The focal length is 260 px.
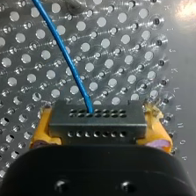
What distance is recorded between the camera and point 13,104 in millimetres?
277

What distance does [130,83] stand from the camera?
0.272 m

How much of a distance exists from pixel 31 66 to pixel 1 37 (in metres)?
0.040

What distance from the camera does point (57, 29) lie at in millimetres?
257

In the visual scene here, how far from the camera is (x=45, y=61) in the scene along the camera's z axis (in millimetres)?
265

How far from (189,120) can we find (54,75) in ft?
0.497

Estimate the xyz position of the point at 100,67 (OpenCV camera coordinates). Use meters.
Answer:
(0.003, -0.031, 0.267)

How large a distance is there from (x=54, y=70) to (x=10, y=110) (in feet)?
0.214

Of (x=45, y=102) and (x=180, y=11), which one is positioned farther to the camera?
(x=45, y=102)

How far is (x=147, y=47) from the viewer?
0.861 ft

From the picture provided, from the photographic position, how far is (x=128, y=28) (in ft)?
0.844

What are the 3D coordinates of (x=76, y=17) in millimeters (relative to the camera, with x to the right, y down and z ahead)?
(-20, -78, 254)

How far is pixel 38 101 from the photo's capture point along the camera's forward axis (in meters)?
0.277

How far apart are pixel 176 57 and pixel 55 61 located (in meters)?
0.121

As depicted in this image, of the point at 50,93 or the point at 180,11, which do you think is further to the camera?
the point at 50,93

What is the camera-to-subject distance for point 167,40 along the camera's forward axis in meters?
0.261

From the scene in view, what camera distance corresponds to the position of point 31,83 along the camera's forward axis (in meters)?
0.272

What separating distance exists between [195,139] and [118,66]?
119 millimetres

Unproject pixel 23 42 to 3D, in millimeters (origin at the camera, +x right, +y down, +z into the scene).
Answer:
(-74, -55, 260)

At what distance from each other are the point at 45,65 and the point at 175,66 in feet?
0.432
